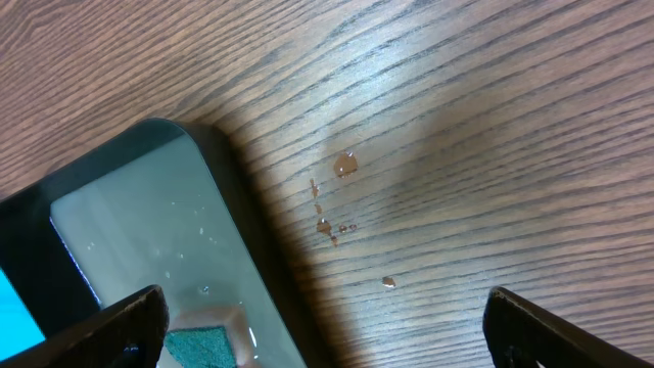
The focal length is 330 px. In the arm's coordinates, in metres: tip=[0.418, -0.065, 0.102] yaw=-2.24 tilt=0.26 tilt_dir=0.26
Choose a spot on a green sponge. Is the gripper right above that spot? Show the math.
Green sponge: pixel (198, 347)
Where the gripper would land: (363, 193)
Gap right in the image ≈ -0.103 m
Gap up in the image ≈ -0.105 m
Image right, in the arm's axes = (cos(yaw), sin(yaw)) = (cos(-2.24), sin(-2.24)) = (-0.620, -0.784)
Image up, in the arm's axes = (-sin(yaw), cos(yaw)) = (0.784, -0.620)
Move = gap right × image right + gap up × image up = -0.103 × (-0.620, -0.784) + (-0.105) × (0.784, -0.620) = (-0.018, 0.146) m
Goal = tip + move = (0.418, -0.065) + (-0.018, 0.146) = (0.400, 0.081) m
Length of the move = √((-0.018)² + 0.146²) = 0.147 m
Lined up (within 0.02 m)? 0.147 ≥ 0.02, so no
